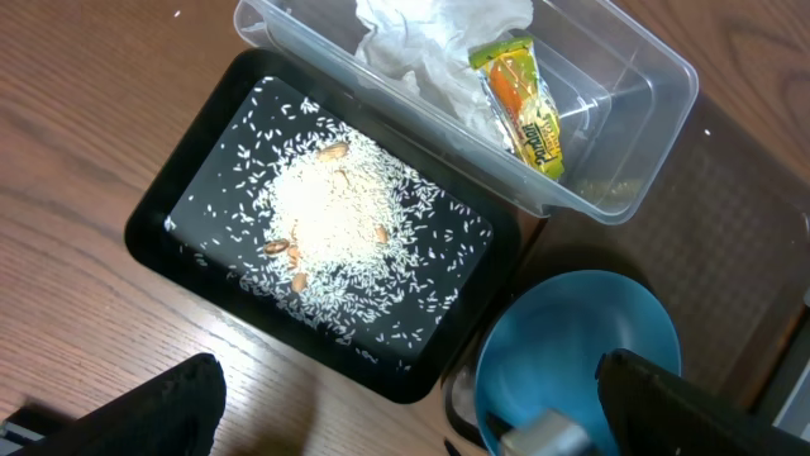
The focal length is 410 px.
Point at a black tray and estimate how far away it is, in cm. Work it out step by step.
Location: (165, 253)
Endpoints: (182, 139), (479, 318)
Apparent size = √((479 - 182)² + (318 - 139)²) = 347 px
True size ≈ 29.5 cm
Depth = focal length · true size / apparent size = 410 · 29.5 / 347 = 34.9 cm
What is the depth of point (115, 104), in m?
0.32
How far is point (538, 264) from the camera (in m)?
0.40
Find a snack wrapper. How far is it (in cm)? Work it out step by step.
Location: (504, 63)
Endpoints: (500, 120), (552, 101)
Apparent size = √((552 - 500)² + (120 - 101)²) = 55 px
True size ≈ 4.8 cm
Depth = focal length · true size / apparent size = 410 · 4.8 / 55 = 35.8 cm
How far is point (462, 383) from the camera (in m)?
0.39
